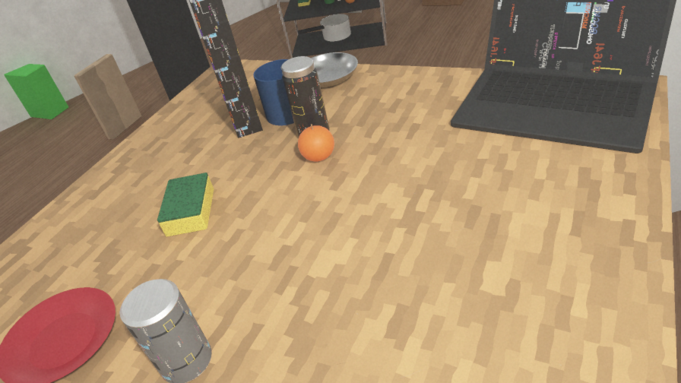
Query: So how far away from us is the can at (166,330) in this picture?
Result: 57.0 cm.
Query: In this picture, how far from the camera is the plate at (56,336)?
Result: 71.8 cm.
Query: Which of these two is further from the camera: the sponge at (186,204), the laptop at (571,71)?
Result: The laptop.
